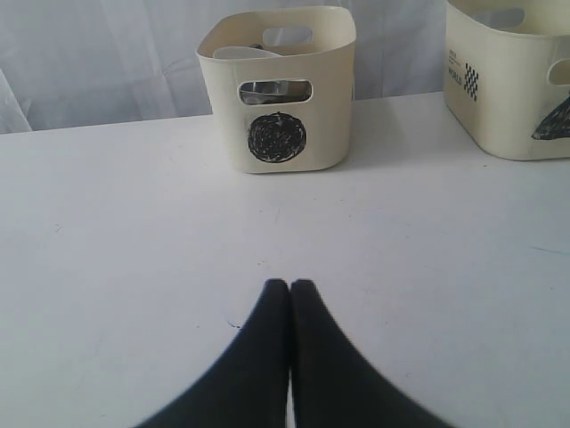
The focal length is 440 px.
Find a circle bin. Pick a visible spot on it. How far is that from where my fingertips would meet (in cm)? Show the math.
Where the fingertips would meet: at (289, 311), depth: about 12.0 cm
Circle bin: at (283, 133), depth: about 48.9 cm
Forward = object depth - fingertip depth = 48.9 - 12.0 = 36.9 cm
Right of the fingertips: about -0.1 cm
Down from the fingertips: about -10.0 cm
Distance = sqrt(forward^2 + right^2 + down^2) = sqrt(36.9^2 + (-0.1)^2 + (-10.0)^2) = 38.2 cm
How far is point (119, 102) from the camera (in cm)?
77.6
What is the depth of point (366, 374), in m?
0.074
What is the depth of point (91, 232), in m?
0.463
